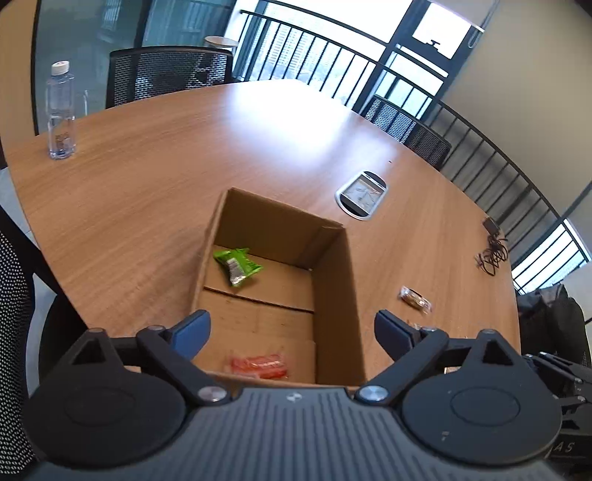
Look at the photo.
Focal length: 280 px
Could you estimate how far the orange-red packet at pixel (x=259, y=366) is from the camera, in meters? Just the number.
0.28
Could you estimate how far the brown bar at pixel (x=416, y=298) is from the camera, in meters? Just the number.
0.44
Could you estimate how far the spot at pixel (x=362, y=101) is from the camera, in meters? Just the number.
1.81
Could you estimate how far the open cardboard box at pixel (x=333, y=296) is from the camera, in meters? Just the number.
0.32
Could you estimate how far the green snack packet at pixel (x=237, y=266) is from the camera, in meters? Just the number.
0.32
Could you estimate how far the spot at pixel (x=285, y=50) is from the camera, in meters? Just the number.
1.82
